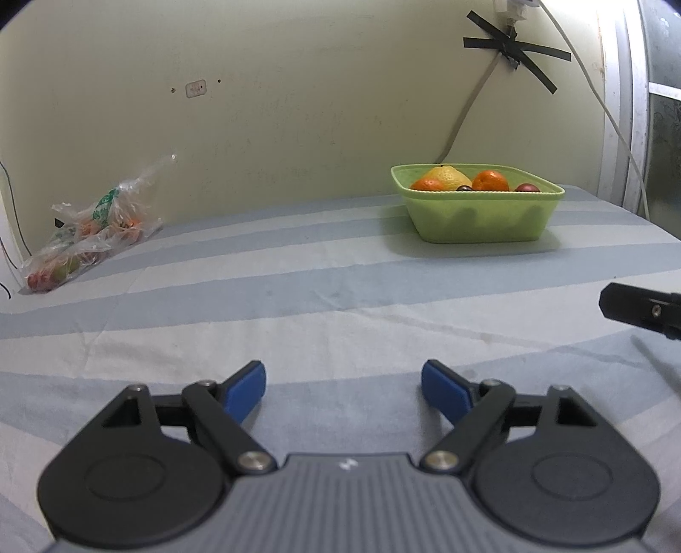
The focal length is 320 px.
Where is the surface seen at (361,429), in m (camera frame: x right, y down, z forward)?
(0.006, 0.063, 0.137)

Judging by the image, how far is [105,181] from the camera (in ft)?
1.333

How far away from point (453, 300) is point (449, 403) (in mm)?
106

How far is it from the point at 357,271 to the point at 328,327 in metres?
0.072

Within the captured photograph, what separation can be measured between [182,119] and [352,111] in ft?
0.852

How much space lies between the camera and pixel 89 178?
0.395 meters

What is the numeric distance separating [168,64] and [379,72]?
12.72 inches

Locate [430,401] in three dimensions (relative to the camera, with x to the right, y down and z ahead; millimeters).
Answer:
(38, 50, 138)

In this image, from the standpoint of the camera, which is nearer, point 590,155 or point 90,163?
point 90,163

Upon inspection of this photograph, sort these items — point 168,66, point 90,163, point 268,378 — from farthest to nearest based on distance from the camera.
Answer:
point 90,163 → point 168,66 → point 268,378

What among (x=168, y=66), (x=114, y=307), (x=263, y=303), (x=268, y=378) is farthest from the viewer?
(x=168, y=66)

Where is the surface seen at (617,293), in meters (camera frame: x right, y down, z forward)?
(0.116, 0.000, 0.099)

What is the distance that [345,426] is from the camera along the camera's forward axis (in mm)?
140

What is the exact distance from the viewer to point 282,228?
0.373 metres

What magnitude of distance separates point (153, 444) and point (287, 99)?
462 mm

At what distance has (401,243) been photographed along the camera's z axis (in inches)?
11.65

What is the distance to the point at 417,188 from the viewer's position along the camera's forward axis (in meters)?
0.270

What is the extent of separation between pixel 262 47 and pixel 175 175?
241mm

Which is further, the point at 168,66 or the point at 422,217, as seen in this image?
the point at 168,66

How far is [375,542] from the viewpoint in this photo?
38mm

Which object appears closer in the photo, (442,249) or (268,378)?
(268,378)

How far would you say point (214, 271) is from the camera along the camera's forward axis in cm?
29.0

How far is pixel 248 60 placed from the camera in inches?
13.75
